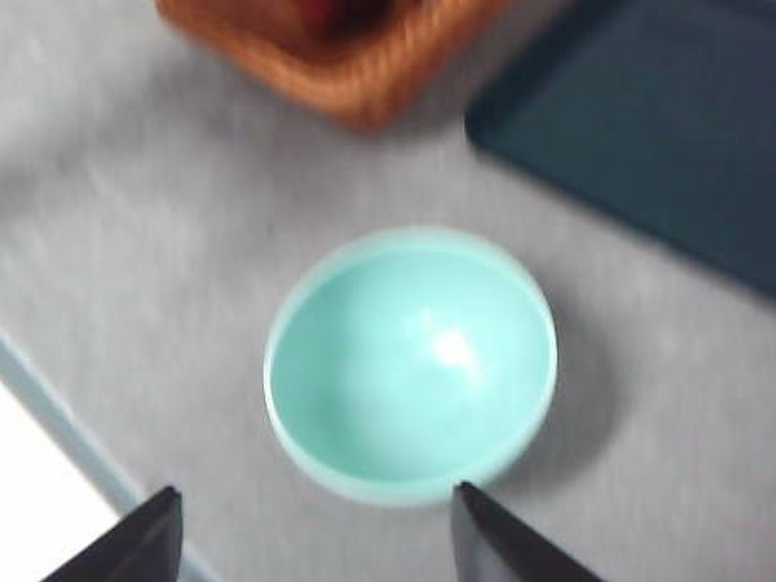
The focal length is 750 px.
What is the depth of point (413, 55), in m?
0.382
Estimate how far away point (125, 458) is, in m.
0.384
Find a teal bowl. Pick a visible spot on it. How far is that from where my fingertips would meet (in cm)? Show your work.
Where the fingertips would meet: pixel (319, 508), depth ≈ 12.3 cm
Teal bowl: pixel (412, 357), depth ≈ 35.6 cm
Forward = object depth - fingertip depth = 35.6 - 12.3 = 23.3 cm
Right of the fingertips ≈ 4.6 cm
Down from the fingertips ≈ -1.6 cm
Straight-line distance = sqrt(forward^2 + right^2 + down^2) = sqrt(23.3^2 + 4.6^2 + (-1.6)^2) = 23.8 cm
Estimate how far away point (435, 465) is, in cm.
32.5
